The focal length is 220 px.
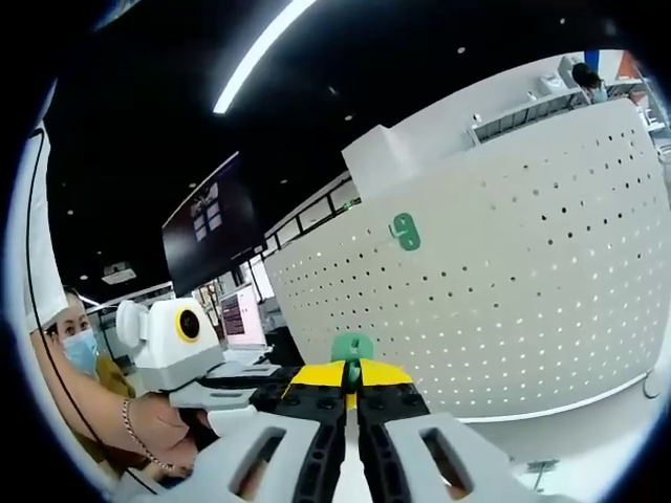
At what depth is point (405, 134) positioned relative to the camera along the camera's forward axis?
99.84 inches

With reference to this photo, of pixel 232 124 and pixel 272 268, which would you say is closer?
pixel 272 268

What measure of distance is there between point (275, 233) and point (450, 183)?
5.055 metres

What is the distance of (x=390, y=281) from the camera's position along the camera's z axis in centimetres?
28.5

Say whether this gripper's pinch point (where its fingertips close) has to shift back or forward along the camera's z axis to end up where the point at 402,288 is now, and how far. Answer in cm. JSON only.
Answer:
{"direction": "forward", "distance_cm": 14.9}

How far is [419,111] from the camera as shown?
231.1 cm

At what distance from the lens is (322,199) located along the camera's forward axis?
13.847 feet

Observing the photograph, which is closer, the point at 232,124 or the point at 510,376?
the point at 510,376

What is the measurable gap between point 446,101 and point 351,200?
2.301 m

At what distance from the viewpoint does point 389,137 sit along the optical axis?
2562 millimetres

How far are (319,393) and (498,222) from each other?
0.217 meters

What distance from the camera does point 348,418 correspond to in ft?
1.224

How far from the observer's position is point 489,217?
191 mm

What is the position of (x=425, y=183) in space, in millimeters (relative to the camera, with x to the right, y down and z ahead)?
(86, -81, 227)

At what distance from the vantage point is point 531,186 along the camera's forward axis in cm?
15.4

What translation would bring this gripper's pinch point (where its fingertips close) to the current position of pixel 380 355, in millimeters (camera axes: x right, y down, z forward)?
(40, 101, 198)

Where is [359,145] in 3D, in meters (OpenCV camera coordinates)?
(0.154, -1.545, 2.780)

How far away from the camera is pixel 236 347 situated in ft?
2.593

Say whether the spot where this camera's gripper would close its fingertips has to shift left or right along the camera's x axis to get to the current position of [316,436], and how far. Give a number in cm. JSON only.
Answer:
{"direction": "left", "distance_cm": 2.0}

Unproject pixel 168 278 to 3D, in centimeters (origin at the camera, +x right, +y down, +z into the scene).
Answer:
(-443.2, 51.9, 412.9)

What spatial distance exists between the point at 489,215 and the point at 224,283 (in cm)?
423.5

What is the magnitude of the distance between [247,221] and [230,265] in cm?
16.8

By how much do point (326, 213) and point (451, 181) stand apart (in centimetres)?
412.9

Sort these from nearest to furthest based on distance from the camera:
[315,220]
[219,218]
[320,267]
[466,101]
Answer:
1. [320,267]
2. [219,218]
3. [466,101]
4. [315,220]

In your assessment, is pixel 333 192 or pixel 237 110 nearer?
pixel 237 110

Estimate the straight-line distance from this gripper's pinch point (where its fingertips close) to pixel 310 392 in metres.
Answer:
0.062

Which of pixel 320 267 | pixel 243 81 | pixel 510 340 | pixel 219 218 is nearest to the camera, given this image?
pixel 510 340
